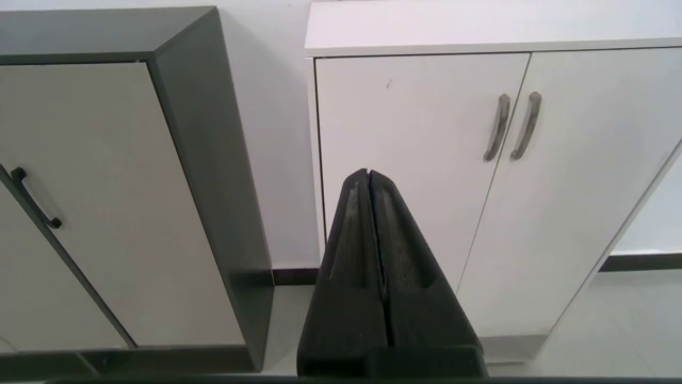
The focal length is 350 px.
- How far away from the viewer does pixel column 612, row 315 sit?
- I'd estimate 0.915 m.
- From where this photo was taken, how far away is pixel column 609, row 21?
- Pixel column 609, row 21 sits about 0.419 m away.
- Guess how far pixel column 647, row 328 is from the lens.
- Roughly 0.891 m.
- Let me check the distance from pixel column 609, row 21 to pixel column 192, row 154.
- My estimate is 0.539 m.
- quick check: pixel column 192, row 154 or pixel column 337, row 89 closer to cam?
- Going with pixel column 337, row 89.
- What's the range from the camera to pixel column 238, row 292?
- About 0.653 m.
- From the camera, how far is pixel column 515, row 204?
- Somewhere near 0.505 m.
